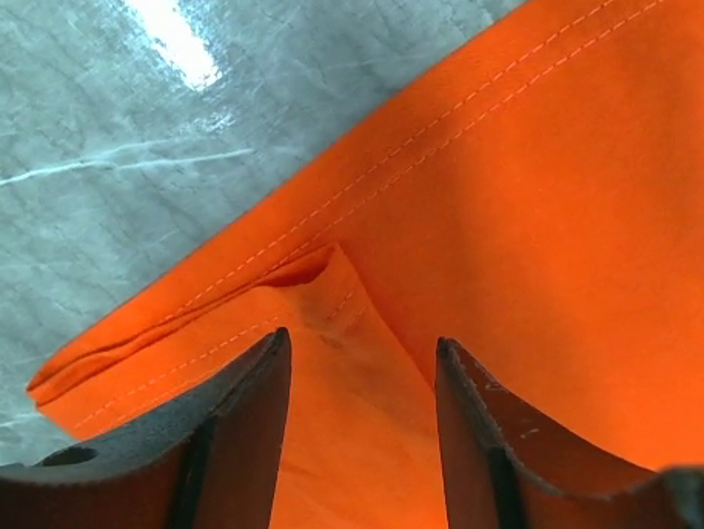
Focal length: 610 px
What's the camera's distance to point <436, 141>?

about 15.8 centimetres

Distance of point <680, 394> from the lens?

about 19.9 centimetres

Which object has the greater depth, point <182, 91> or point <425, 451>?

point <425, 451>

